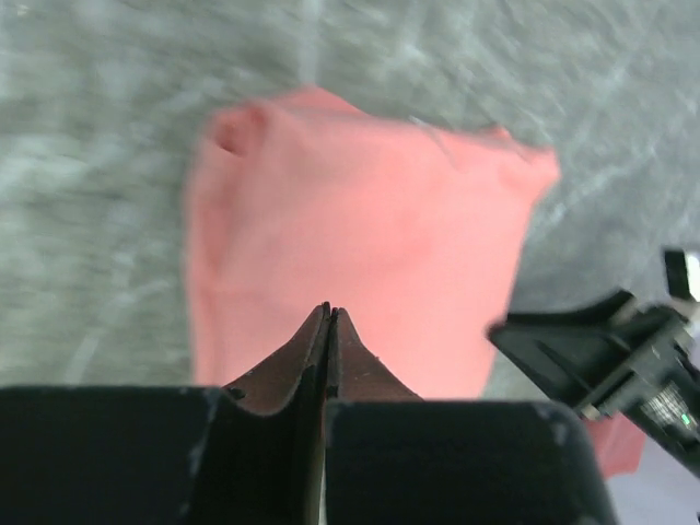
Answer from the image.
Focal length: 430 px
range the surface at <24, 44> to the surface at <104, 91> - 0.027m.
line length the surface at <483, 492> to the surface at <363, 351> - 0.074m.
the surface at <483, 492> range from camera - 0.029m.
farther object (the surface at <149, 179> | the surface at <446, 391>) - The surface at <446, 391>.
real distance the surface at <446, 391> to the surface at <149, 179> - 0.255m.
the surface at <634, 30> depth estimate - 0.331m.
